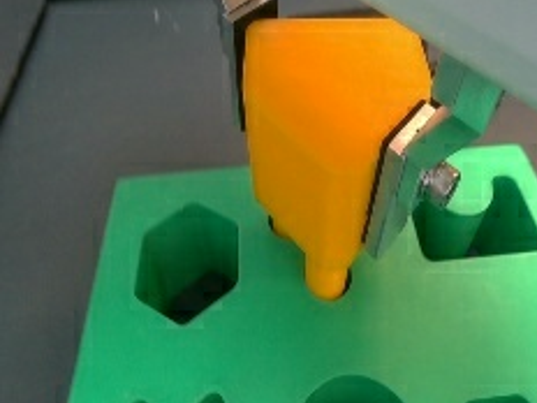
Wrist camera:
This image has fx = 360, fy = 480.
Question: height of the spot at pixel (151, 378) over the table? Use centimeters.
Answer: 4.9 cm

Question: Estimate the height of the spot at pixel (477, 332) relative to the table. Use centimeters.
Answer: 4.8 cm

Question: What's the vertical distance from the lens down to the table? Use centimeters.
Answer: 19.1 cm

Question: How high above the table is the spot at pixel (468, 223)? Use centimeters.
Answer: 4.2 cm

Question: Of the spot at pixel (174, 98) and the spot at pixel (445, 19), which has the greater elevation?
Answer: The spot at pixel (445, 19)

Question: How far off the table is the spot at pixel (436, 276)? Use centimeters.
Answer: 4.8 cm

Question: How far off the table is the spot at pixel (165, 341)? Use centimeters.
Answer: 4.9 cm

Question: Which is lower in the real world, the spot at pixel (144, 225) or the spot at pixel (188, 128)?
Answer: The spot at pixel (188, 128)

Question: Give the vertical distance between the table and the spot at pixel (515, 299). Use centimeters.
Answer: 4.8 cm

